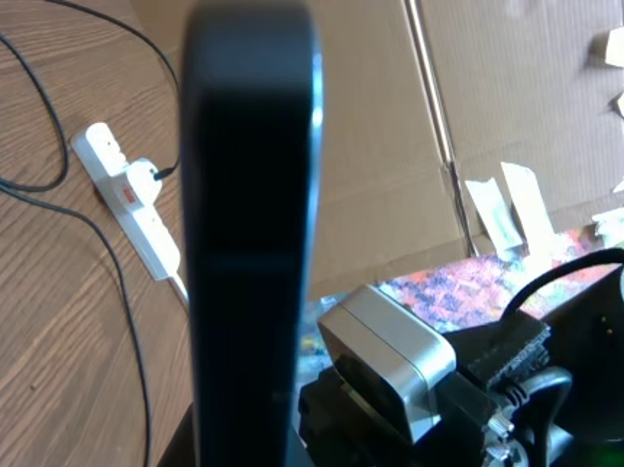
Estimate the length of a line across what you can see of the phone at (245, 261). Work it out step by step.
True size ≈ 1.2 cm
Edges: (187, 264), (309, 259)
Size in pixels = √((309 - 187)² + (264 - 259)²) = 122 px
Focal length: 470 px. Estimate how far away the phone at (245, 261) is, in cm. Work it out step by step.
Distance = focal length × true size / size in pixels = 470 × 1.2 / 122 = 4.6 cm
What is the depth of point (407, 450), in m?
0.18
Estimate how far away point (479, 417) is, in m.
0.13
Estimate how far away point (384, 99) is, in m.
0.84
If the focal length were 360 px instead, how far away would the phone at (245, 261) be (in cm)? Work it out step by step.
Distance = focal length × true size / size in pixels = 360 × 1.2 / 122 = 3.5 cm
